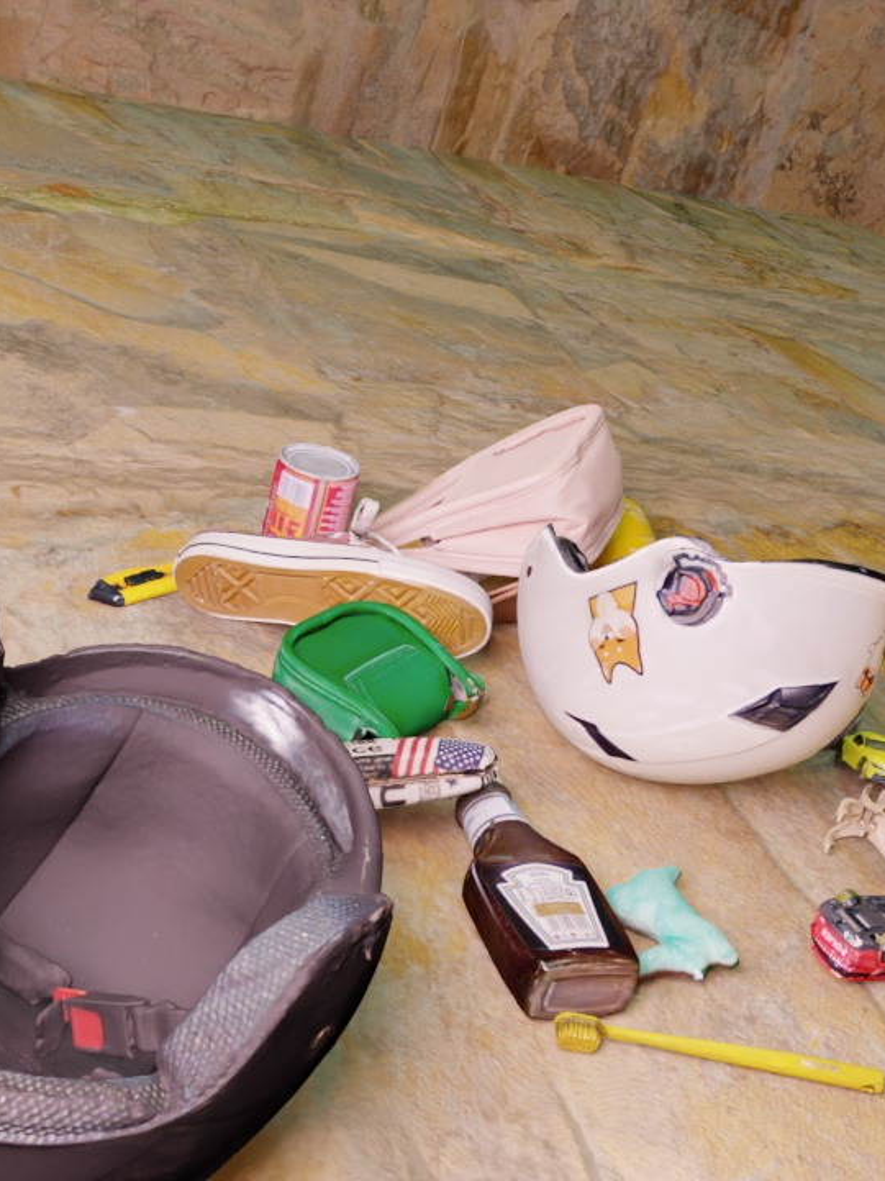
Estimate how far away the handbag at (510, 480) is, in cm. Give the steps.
Edges: (370, 534), (612, 436)
True size across the view ~ 21.4 cm
Apparent size = sqrt((612 - 370)**2 + (534 - 436)**2) = 261 px
Focal length ~ 1500 px
Depth = focal length * true size / apparent size = 1500 * 21.4 / 261 = 123.0 cm
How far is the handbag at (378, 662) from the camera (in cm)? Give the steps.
Edges: (272, 678), (482, 680)
True size across the view ~ 14.1 cm
Apparent size = sqrt((482 - 272)**2 + (680 - 678)**2) = 210 px
Depth = focal length * true size / apparent size = 1500 * 14.1 / 210 = 100.7 cm
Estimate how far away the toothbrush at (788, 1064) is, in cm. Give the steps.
Edges: (553, 1027), (884, 1089)
True size across the view ~ 18.5 cm
Apparent size = sqrt((884 - 553)**2 + (1089 - 1027)**2) = 337 px
Depth = focal length * true size / apparent size = 1500 * 18.5 / 337 = 82.3 cm
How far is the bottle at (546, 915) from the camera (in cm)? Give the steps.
Edges: (471, 793), (599, 1016)
True size across the view ~ 15.3 cm
Apparent size = sqrt((599 - 471)**2 + (1016 - 793)**2) = 257 px
Depth = focal length * true size / apparent size = 1500 * 15.3 / 257 = 89.3 cm
